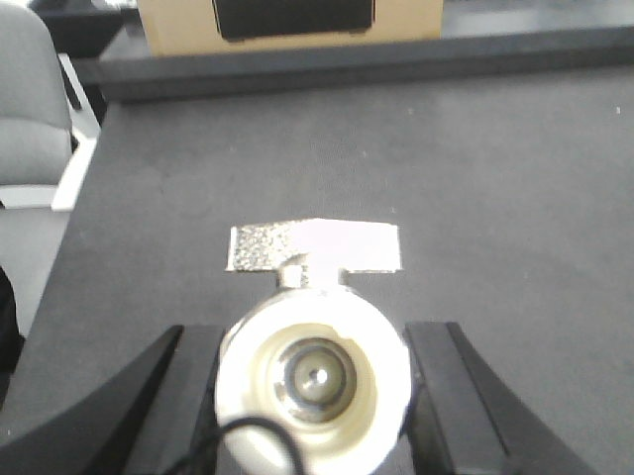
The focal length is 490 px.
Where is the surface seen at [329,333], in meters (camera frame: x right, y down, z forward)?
(0.005, 0.026, 0.107)

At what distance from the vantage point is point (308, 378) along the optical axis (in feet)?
0.348

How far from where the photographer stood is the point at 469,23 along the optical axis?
2.688 feet

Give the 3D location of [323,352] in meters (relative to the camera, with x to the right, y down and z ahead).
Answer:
(0.004, 0.030, 0.107)

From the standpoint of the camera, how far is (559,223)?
0.612 meters

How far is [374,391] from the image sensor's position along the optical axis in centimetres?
10.0

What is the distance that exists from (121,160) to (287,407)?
0.704 meters

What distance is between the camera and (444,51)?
793 mm

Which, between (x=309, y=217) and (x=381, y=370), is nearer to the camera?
(x=381, y=370)

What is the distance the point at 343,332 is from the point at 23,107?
1116 millimetres

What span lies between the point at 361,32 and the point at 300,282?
0.695m

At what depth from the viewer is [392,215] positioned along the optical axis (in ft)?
2.083

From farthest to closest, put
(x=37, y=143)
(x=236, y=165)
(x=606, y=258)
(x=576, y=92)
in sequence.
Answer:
1. (x=37, y=143)
2. (x=576, y=92)
3. (x=236, y=165)
4. (x=606, y=258)

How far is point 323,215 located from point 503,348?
262mm

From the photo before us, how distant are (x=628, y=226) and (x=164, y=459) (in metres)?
0.669

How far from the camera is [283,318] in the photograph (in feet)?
0.351

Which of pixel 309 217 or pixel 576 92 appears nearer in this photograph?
pixel 309 217

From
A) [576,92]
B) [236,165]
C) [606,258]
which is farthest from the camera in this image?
[576,92]

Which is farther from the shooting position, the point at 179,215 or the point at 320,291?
the point at 179,215

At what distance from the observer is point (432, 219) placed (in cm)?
62.7

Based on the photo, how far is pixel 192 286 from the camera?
572 millimetres

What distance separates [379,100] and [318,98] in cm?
10.1

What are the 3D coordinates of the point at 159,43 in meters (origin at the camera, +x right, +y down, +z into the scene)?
(-0.230, -0.275, 0.781)
